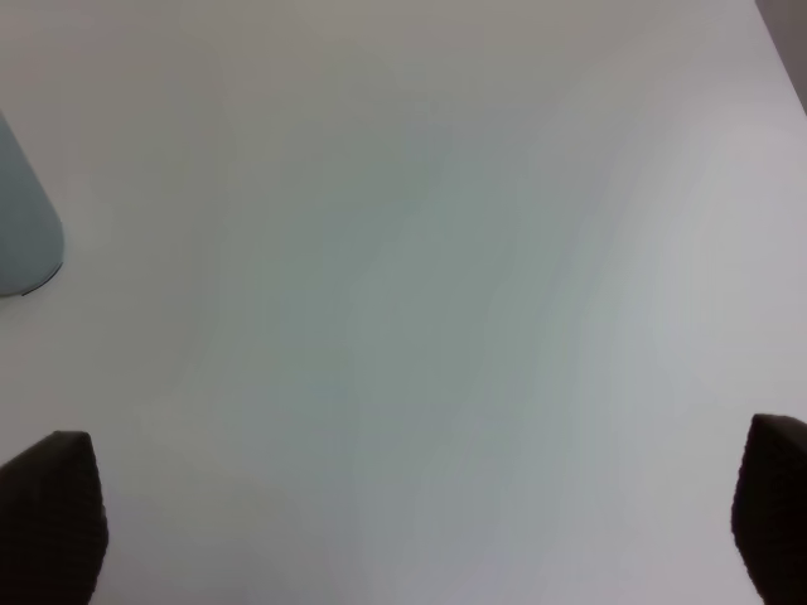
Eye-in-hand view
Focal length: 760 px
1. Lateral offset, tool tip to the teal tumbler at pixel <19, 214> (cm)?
20.5 left
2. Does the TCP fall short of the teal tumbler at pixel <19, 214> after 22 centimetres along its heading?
yes
